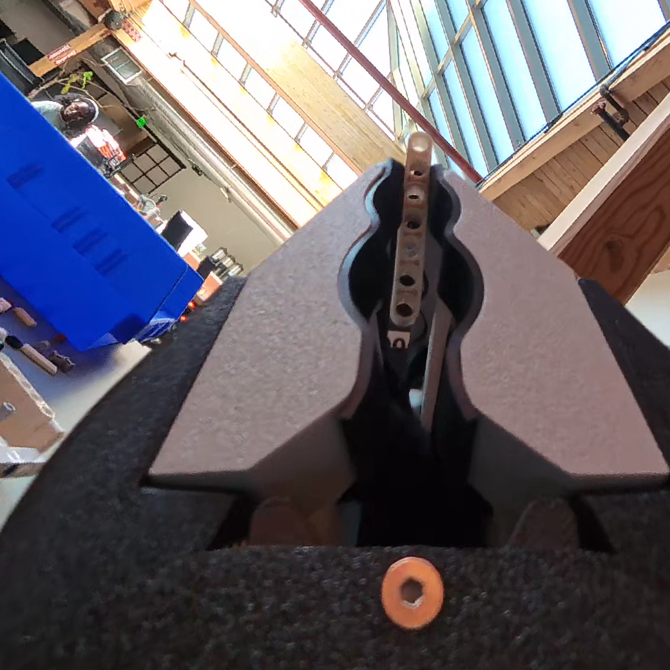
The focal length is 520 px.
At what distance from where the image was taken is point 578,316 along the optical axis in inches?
3.26

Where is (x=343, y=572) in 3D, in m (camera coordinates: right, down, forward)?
(0.002, 0.022, 0.058)

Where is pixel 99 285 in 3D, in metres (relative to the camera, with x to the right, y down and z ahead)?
(-0.177, -0.050, 0.449)

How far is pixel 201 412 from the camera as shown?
0.079 metres

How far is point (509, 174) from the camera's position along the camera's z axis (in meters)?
3.989

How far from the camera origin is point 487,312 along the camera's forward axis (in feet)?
0.283

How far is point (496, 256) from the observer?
3.83 inches

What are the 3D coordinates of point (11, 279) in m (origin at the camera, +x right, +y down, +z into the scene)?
(-0.237, -0.054, 0.444)

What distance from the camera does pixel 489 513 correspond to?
6.53 inches

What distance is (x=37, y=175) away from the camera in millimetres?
433

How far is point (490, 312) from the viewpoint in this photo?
3.39 inches

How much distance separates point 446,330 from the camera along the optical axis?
0.169 metres
